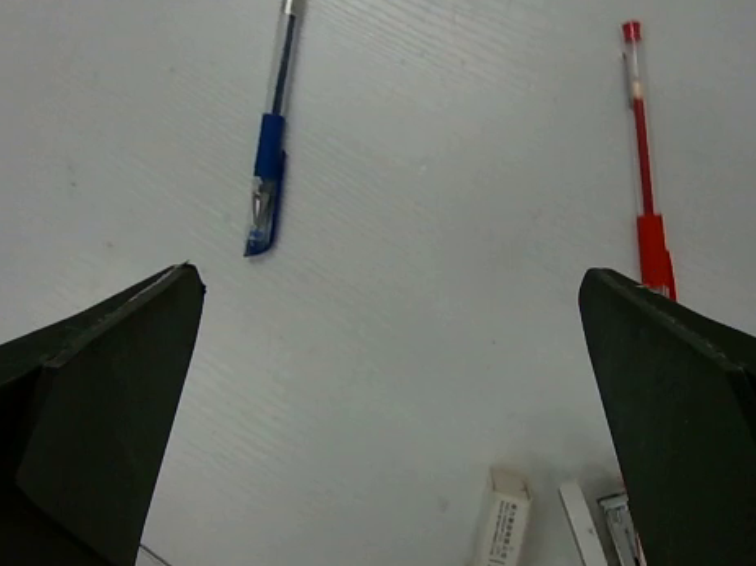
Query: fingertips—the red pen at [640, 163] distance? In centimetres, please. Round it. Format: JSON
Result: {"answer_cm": 17}
